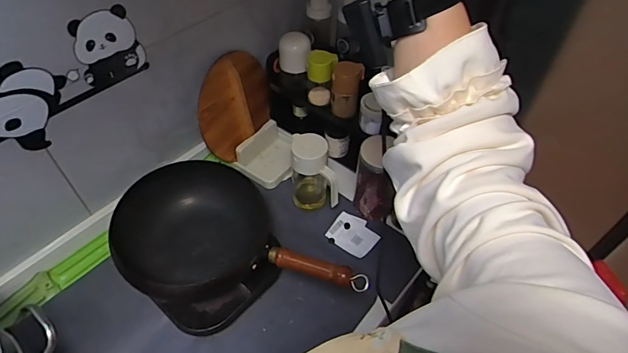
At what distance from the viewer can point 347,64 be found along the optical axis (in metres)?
0.87

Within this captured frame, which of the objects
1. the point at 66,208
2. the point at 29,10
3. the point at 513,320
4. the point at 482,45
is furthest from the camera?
the point at 66,208

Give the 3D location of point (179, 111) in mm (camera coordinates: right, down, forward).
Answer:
(-313, -151, 941)

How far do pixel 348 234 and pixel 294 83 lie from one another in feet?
1.36

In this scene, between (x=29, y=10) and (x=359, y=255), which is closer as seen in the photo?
(x=29, y=10)

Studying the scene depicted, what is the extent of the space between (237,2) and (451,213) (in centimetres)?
85.5

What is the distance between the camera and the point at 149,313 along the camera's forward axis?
30.77 inches

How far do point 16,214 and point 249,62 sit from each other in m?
0.58

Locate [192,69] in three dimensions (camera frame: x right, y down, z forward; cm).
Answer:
(-27.5, -24.2, 91.7)

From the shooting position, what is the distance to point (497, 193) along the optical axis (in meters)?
0.34

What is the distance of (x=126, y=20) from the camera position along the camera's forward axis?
2.394 ft

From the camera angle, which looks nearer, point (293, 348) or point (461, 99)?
point (461, 99)

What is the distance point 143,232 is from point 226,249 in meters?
0.16

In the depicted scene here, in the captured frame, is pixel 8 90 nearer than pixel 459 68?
No

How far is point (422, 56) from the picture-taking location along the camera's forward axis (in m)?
0.39

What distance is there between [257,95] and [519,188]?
0.82 meters

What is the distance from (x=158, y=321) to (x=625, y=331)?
0.74 m

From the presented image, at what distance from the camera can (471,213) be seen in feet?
1.13

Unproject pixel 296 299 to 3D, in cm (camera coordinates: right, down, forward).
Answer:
(-3.5, 24.5, 81.1)

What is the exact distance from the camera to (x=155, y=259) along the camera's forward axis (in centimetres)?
74.0

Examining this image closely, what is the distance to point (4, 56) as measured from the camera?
0.61 m

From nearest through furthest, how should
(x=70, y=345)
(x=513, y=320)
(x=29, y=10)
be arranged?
(x=513, y=320)
(x=29, y=10)
(x=70, y=345)

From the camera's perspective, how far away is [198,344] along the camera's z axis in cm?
75.2
